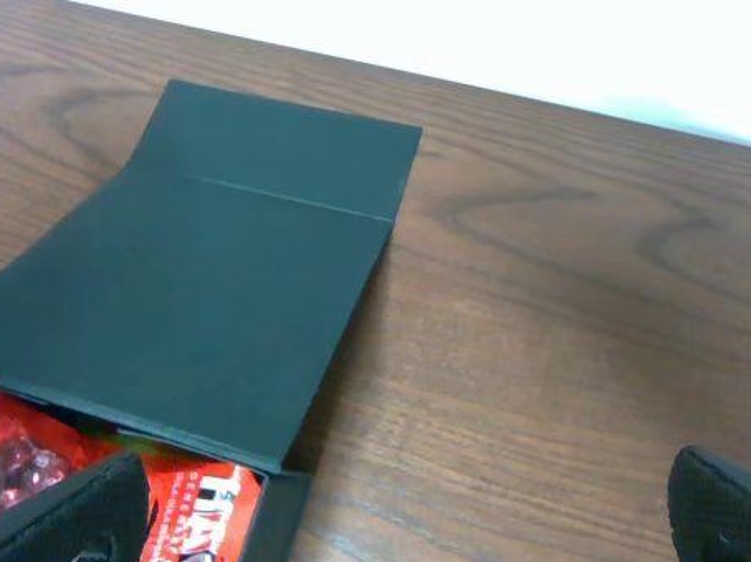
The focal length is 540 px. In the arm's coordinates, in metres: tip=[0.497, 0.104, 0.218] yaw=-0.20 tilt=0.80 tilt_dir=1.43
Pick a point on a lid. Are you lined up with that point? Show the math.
Lid: pixel (161, 321)
Going straight down, the gripper lands at: (425, 499)
Offset right in the picture ≈ -0.143 m
Offset up in the picture ≈ 0.089 m
Picture right, in the arm's axes = (cos(yaw), sin(yaw)) = (cos(-0.20), sin(-0.20)) = (0.980, -0.199)
Picture up, in the arm's axes = (-sin(yaw), cos(yaw)) = (0.199, 0.980)
Move = offset right × picture right + offset up × picture up = -0.143 × (0.980, -0.199) + 0.089 × (0.199, 0.980) = (-0.122, 0.116) m
Target = tip + move = (0.497, 0.104) + (-0.122, 0.116) = (0.375, 0.220) m
Length of the move = √((-0.122)² + 0.116²) = 0.168 m
Lined up (within 0.02 m)? 0.168 ≥ 0.02, so no
